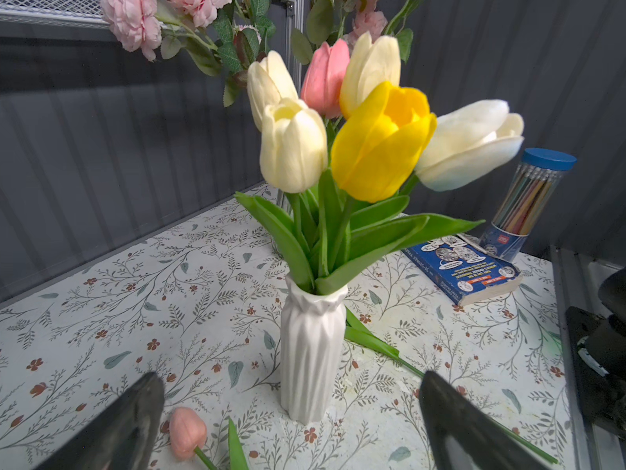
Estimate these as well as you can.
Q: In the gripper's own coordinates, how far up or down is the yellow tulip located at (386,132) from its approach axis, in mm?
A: Shift 76 mm up.
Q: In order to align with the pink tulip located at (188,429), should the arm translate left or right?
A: It's left for the pink tulip located at (188,429).
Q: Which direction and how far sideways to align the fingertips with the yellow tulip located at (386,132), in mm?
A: I'd say 35 mm right.
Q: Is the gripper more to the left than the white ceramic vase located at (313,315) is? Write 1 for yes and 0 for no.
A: 1
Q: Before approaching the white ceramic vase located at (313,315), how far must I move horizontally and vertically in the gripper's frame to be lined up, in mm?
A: It's 20 mm right and 63 mm down.
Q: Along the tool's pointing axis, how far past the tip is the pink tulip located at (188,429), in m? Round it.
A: 0.09 m from the fingertips.
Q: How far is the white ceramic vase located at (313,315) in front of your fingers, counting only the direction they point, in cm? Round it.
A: Roughly 10 cm ahead of the tips.
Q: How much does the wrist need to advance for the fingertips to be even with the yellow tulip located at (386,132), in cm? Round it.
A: 4 cm along the approach axis.
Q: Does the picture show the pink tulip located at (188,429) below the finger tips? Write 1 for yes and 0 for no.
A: 1.
